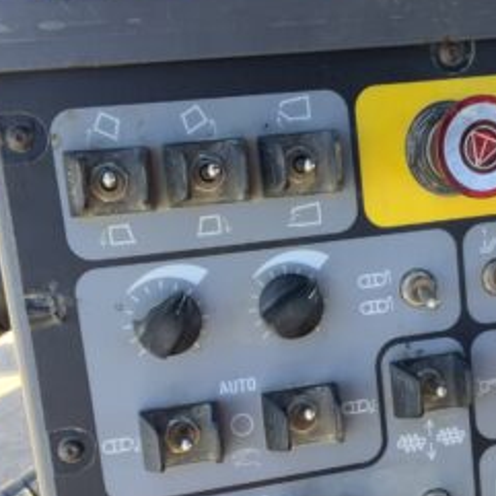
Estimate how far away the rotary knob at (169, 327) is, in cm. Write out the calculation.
Endpoints: (141, 346), (200, 305)
True size ≈ 2.9 cm
Size in the image = √((200 − 141)² + (346 − 305)²) = 72 px
Focal length ≈ 1100 px
Depth = focal length × true size / size in the image = 1100 × 2.9 / 72 = 44.3 cm
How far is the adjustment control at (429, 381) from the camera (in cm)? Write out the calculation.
Endpoints: (389, 385), (470, 385)
True size ≈ 3.6 cm
Size in the image = 470 − 389 = 81 px
Depth = focal length × true size / size in the image = 1100 × 3.6 / 81 = 48.9 cm
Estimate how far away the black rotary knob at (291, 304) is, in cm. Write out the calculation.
Endpoints: (290, 270), (290, 339)
True size ≈ 2.9 cm
Size in the image = 339 − 270 = 69 px
Depth = focal length × true size / size in the image = 1100 × 2.9 / 69 = 46.2 cm
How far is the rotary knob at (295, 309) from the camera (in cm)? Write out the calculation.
Endpoints: (290, 270), (290, 339)
True size ≈ 2.9 cm
Size in the image = 339 − 270 = 69 px
Depth = focal length × true size / size in the image = 1100 × 2.9 / 69 = 46.2 cm
